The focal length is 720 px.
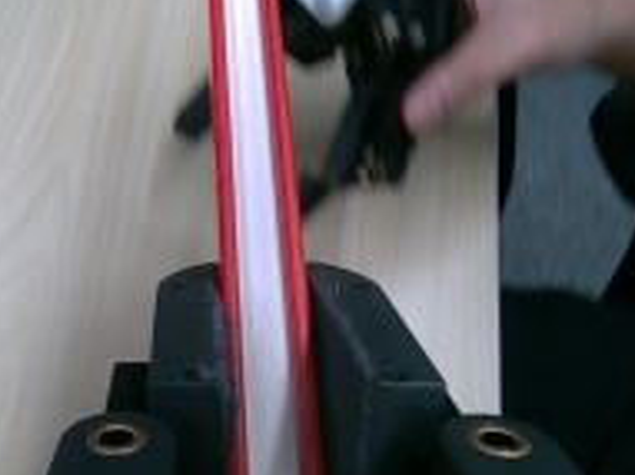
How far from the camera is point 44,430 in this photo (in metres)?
0.311

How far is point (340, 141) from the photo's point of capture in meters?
0.320

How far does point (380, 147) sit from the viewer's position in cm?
31.8

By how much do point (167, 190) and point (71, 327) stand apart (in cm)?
9.2

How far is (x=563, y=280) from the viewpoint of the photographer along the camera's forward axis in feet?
3.916

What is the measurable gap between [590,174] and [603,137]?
889 millimetres

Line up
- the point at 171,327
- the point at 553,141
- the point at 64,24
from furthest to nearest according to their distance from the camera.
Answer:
the point at 553,141
the point at 64,24
the point at 171,327

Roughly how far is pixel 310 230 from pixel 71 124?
0.149 m

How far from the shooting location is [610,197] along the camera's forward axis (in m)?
1.284

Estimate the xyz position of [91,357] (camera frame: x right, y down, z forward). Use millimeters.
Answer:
(-109, 57, 332)

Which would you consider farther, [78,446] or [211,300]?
[211,300]

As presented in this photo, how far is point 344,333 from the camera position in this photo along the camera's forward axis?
8.7 centimetres

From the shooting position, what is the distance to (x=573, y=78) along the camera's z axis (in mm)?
1409

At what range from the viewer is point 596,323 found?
0.495 meters

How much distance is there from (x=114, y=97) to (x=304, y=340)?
0.352 m

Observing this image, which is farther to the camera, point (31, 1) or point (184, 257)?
point (31, 1)

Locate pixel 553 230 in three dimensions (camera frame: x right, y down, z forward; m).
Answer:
(0.370, -0.008, 1.237)

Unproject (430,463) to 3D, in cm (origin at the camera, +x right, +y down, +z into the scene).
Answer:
(1.2, 2.4, 7.9)

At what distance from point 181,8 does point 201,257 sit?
179 mm

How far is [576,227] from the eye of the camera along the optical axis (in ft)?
4.087

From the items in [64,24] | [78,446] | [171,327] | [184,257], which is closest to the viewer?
[78,446]

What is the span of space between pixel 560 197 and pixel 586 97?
23.2 centimetres

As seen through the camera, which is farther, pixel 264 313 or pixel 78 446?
pixel 264 313
